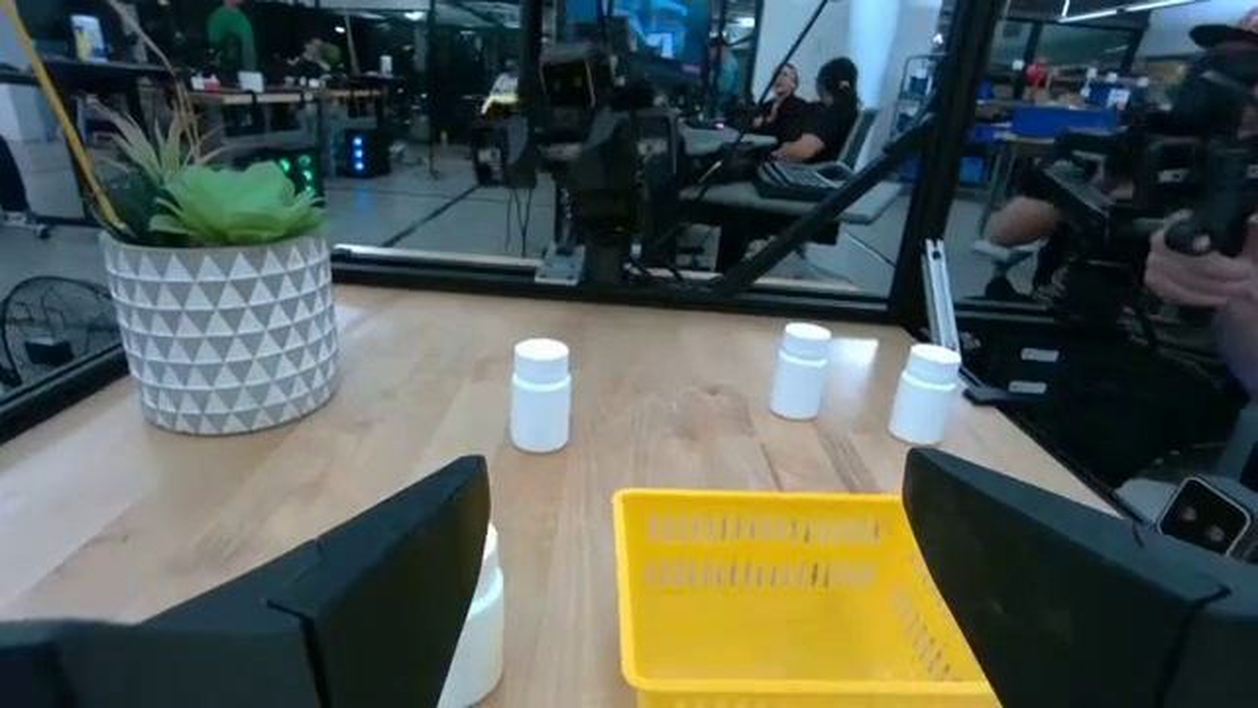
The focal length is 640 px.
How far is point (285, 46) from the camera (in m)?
3.452
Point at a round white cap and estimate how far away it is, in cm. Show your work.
Location: (539, 353)
Edges: (515, 360), (567, 360)
Size in the image = 567 - 515 = 52 px
Real size ≈ 3.3 cm
Distance from the camera = focal length × real size / size in the image = 640 × 3.3 / 52 = 40.6 cm
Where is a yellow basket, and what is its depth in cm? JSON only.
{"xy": [783, 610], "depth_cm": 31.0}
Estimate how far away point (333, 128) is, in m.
3.685
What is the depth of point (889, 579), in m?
0.310
